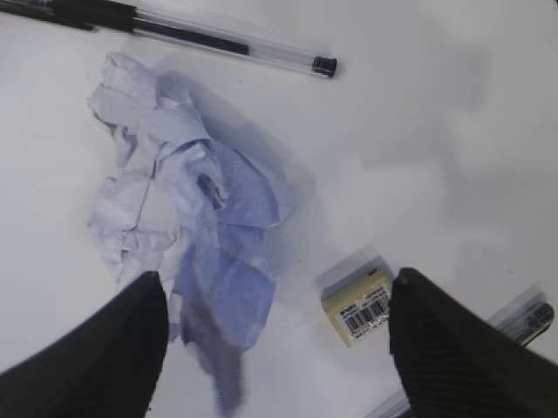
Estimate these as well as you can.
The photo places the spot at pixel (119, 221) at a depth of 15.2 centimeters.
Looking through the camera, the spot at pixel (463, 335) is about 8.3 centimeters away.
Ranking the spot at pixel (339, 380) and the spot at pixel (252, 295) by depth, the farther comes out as the spot at pixel (339, 380).
